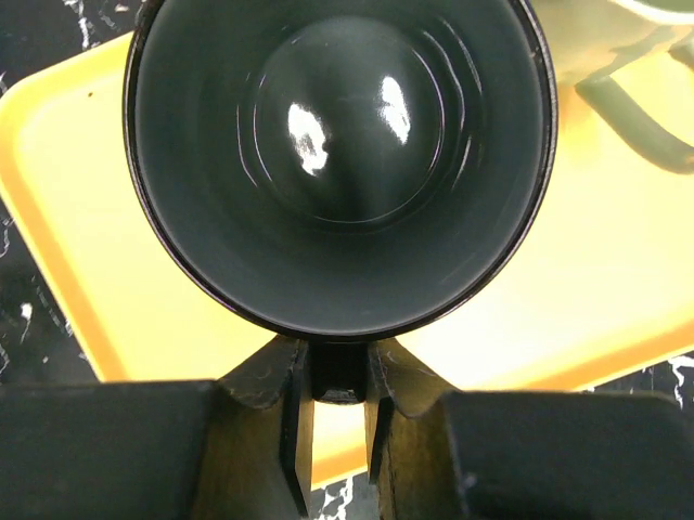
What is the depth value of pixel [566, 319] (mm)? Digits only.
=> 204
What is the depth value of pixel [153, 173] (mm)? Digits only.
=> 91
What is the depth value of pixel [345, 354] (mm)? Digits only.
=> 113
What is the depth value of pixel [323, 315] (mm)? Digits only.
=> 100
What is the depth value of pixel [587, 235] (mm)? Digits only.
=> 197
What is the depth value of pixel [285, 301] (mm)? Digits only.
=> 100
